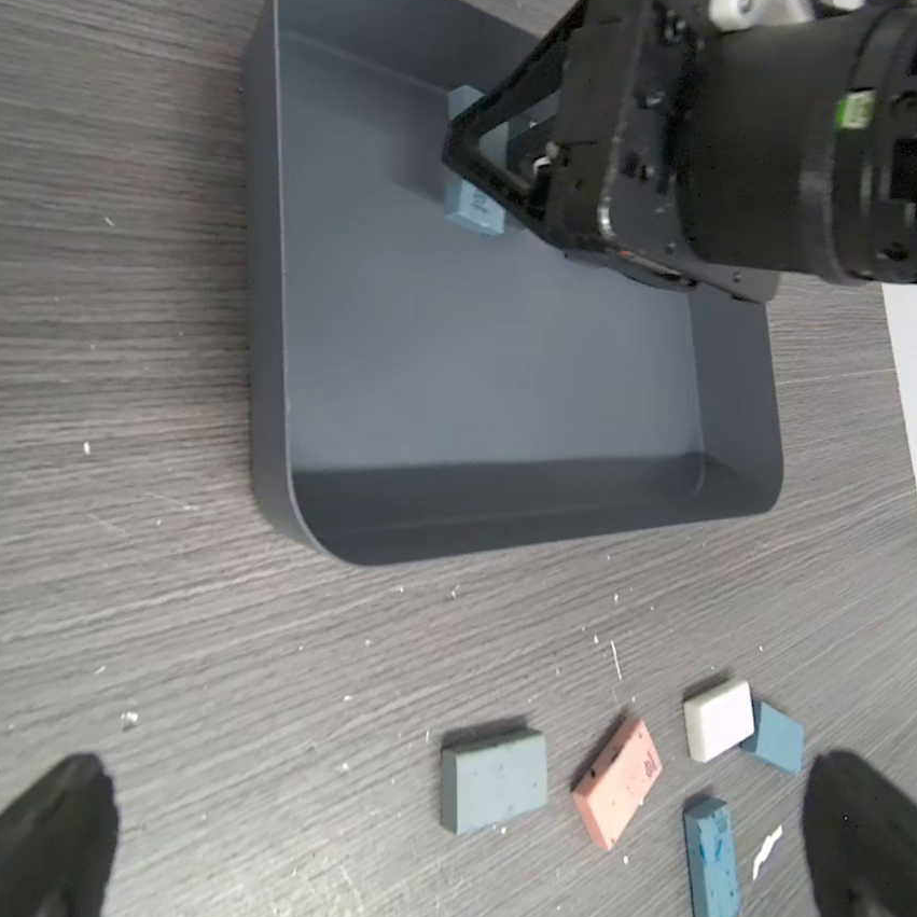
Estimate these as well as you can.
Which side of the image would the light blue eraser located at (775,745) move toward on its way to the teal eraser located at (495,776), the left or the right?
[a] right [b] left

[b] left

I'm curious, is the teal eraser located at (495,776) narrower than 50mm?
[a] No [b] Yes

[b] Yes

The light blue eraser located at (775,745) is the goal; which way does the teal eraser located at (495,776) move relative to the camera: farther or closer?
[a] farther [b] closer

[a] farther

